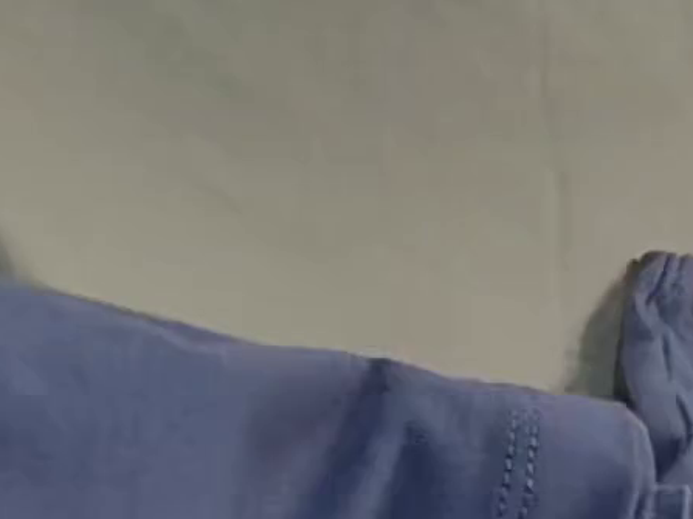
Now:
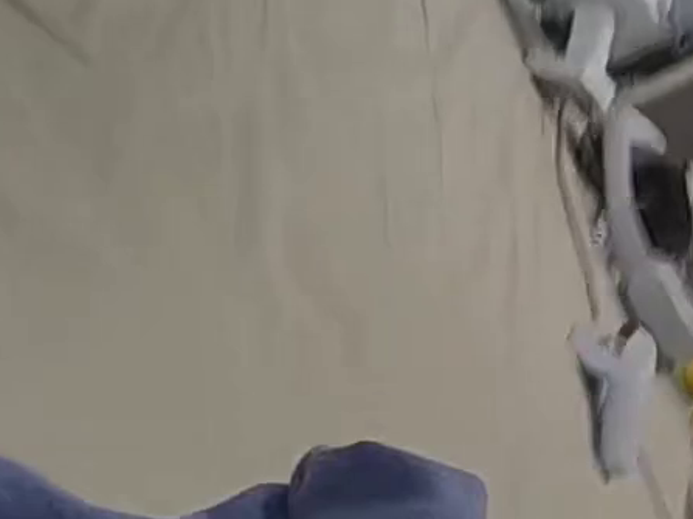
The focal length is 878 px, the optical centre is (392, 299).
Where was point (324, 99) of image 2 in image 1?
out of view
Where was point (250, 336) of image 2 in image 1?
out of view
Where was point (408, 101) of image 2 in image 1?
out of view
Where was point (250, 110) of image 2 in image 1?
out of view
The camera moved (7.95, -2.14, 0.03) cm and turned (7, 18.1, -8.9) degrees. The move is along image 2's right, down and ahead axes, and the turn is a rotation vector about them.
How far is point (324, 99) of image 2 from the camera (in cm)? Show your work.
Match in image 1: out of view, so can't triangulate
Depth ≈ 44.6 cm
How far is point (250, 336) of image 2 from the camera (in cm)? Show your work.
Match in image 1: out of view, so can't triangulate
Depth ≈ 31.6 cm
